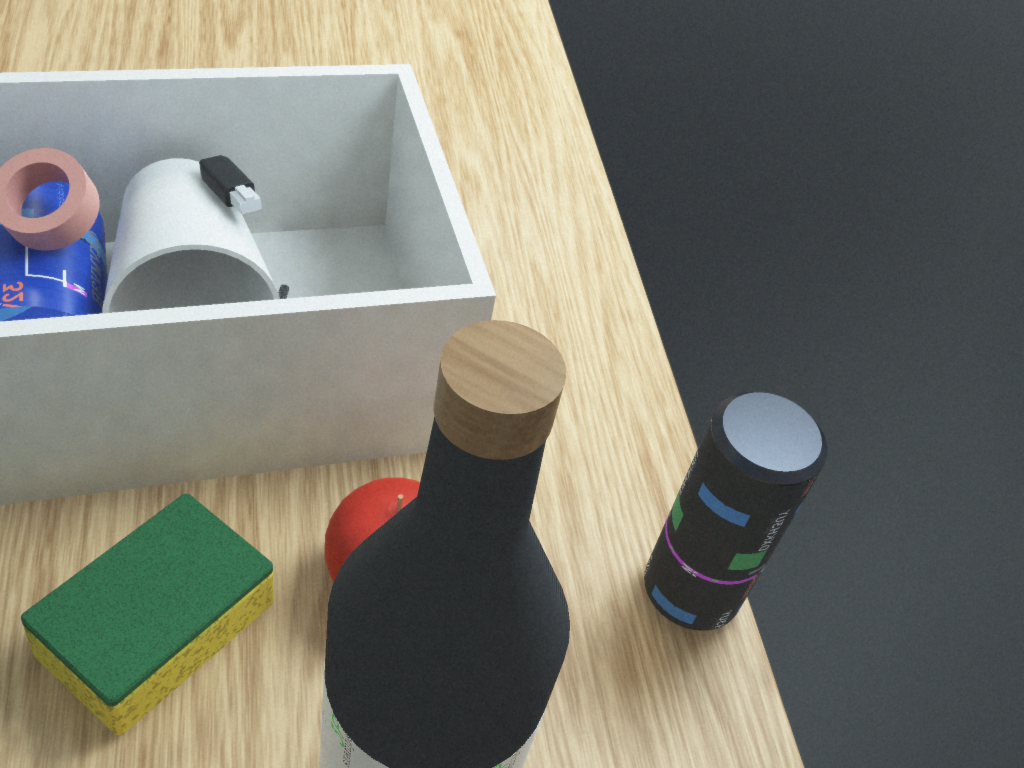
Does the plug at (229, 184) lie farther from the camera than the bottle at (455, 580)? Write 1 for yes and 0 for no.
1
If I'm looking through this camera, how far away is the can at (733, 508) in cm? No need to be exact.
That's 49 cm.
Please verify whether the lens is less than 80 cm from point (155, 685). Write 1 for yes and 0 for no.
1
